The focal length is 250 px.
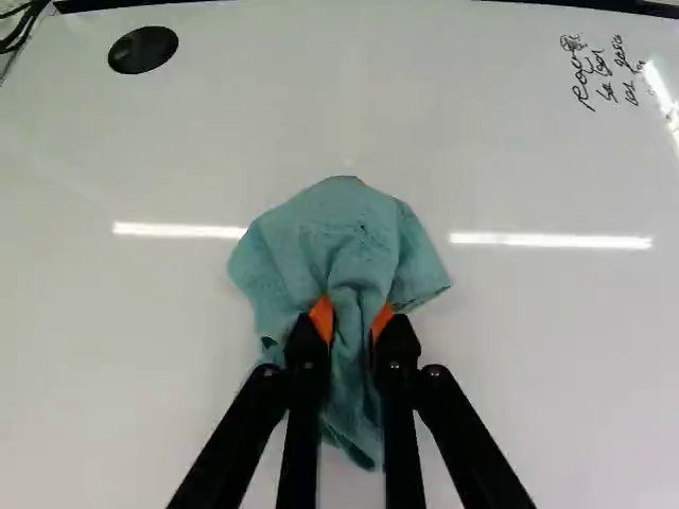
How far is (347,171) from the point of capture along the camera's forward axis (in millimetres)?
252

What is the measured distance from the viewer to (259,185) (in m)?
0.247

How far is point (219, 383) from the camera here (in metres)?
0.193

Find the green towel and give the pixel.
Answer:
(340,227)

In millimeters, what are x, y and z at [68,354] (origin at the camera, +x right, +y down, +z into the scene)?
(-229, 74, 199)

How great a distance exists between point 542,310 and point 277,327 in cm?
21.4

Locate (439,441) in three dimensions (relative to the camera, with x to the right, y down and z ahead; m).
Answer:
(0.040, 0.079, 0.111)

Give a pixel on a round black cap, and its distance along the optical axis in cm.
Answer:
(144,50), 30.4 cm

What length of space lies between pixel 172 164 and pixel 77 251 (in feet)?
0.382

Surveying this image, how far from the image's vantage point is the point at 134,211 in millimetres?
238

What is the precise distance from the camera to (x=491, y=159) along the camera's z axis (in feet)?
0.842

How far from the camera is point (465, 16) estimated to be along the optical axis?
325mm

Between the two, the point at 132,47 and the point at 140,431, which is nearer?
the point at 140,431

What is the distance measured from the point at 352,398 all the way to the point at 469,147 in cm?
26.1

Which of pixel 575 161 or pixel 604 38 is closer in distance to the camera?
pixel 575 161

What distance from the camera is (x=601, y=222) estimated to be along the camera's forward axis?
0.236m

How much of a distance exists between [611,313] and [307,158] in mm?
308

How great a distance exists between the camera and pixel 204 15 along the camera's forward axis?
32.3 cm

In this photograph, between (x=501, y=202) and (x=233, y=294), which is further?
(x=501, y=202)
